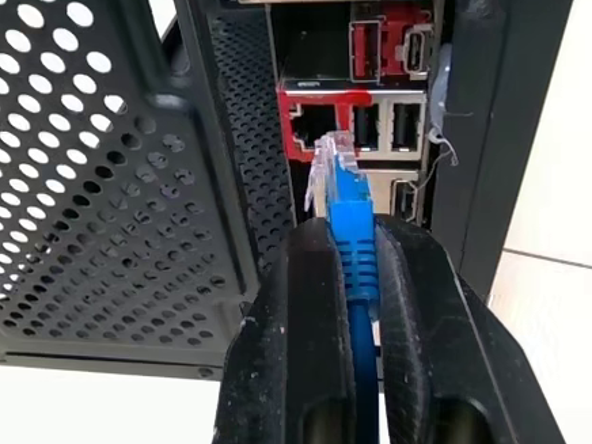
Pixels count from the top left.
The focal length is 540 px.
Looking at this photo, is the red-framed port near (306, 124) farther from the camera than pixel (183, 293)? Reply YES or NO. NO
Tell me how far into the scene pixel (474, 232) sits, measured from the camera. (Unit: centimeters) Roughly 14.3 centimeters from the viewpoint.
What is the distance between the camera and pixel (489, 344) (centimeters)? It's about 6.5 centimeters away.
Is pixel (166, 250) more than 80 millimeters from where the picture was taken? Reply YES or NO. YES
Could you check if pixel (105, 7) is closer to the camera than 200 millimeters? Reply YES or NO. YES
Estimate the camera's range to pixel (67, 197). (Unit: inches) 5.7 inches.
